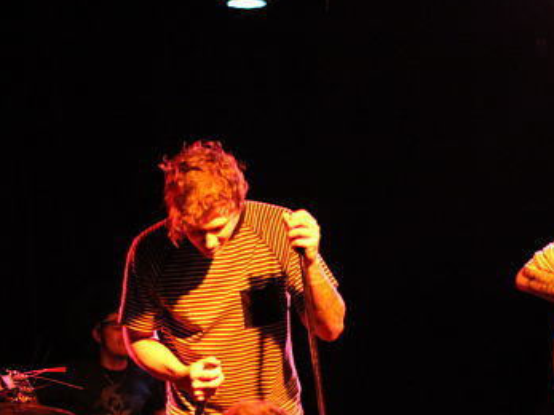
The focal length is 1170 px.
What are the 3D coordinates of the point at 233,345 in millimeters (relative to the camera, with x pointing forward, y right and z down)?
(4841, -178, 571)

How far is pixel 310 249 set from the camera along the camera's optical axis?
4511 mm

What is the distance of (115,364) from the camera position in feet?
29.3

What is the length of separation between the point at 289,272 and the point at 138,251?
67cm

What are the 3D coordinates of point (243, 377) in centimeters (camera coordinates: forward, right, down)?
(483, -14, 70)

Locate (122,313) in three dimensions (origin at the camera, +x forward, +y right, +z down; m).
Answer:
(5.08, -0.67, 0.46)

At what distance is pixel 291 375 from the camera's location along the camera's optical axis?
4974 millimetres

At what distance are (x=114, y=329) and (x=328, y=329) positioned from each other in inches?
172

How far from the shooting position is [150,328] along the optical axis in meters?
5.02

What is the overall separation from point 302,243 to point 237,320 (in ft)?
1.85

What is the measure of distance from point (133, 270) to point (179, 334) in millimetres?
351

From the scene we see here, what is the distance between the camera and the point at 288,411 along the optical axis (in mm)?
4888

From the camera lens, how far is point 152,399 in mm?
8969

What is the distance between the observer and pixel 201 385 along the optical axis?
4.55m

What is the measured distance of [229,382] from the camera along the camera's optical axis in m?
4.82

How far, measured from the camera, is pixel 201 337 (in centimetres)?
487
